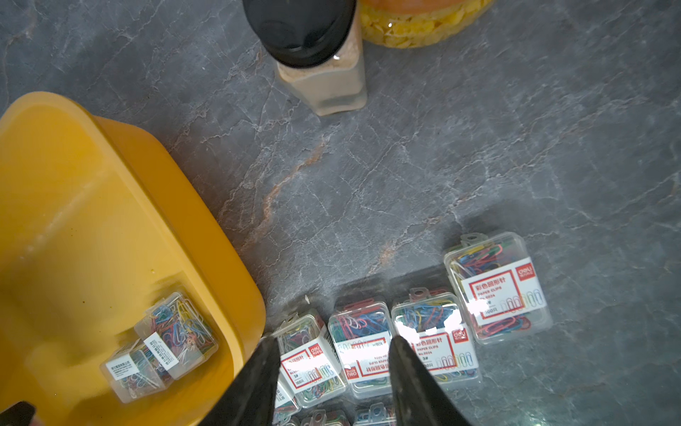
The 3D distance between the black-capped bottle at pixel 320,74 and the spot at 595,360 comes to 282 mm.
The distance between the lens and the black-capped bottle at pixel 320,74 is 114 mm.
The distance between the lens and the spot at 245,306 is 186 mm.
Weighing the spot at 192,347 against the spot at 455,158 for camera distance, the nearer is the spot at 455,158.
